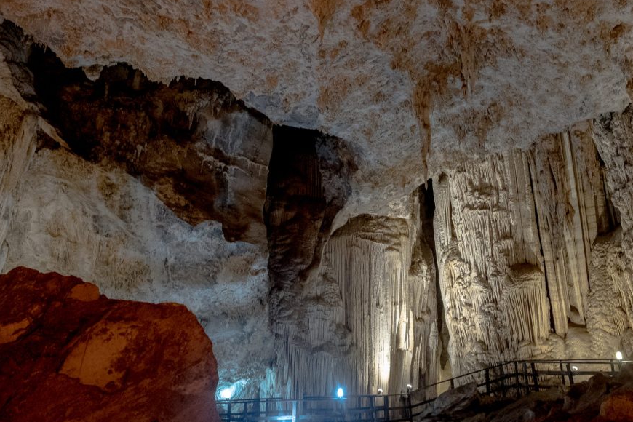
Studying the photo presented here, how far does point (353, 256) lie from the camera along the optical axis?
14.1 m

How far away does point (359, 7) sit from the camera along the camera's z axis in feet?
20.5

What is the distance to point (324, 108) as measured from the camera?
8.65 m

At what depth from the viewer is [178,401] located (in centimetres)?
385

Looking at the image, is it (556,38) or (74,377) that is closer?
(74,377)

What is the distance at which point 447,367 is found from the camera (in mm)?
15095

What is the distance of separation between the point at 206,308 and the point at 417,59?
273 inches

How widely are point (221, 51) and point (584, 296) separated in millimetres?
8802

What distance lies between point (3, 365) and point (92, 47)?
15.3ft

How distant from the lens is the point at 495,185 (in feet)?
38.7

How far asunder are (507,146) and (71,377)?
9930 millimetres

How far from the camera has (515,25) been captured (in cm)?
676

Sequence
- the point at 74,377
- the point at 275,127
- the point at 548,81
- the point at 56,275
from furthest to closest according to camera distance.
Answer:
1. the point at 275,127
2. the point at 548,81
3. the point at 56,275
4. the point at 74,377

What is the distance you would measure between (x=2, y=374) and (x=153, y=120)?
5623 millimetres

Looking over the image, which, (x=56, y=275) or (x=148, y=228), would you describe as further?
(x=148, y=228)

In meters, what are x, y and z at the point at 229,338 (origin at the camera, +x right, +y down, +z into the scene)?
(-2.04, 3.00, 11.73)

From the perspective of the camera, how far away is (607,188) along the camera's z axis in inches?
422

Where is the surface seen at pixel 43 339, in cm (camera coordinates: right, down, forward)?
(-213, 100, 393)

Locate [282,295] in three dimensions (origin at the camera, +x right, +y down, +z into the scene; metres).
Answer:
(-0.80, 2.00, 11.85)

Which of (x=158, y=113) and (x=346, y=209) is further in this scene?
(x=346, y=209)

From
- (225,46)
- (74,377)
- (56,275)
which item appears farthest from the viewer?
(225,46)

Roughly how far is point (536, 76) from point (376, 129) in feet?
9.69

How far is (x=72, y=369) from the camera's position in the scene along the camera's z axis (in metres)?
3.74
